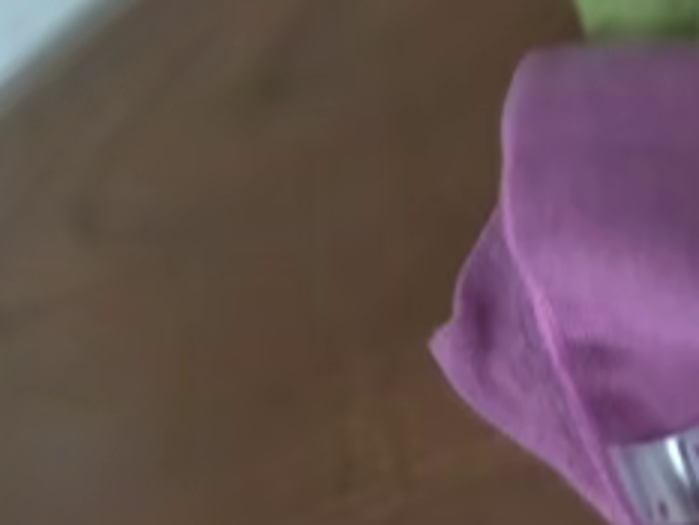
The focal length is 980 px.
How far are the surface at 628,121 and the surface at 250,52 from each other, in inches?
7.3 inches

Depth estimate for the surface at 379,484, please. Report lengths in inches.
11.4 inches

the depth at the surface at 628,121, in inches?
9.0 inches

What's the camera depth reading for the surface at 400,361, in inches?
11.7 inches

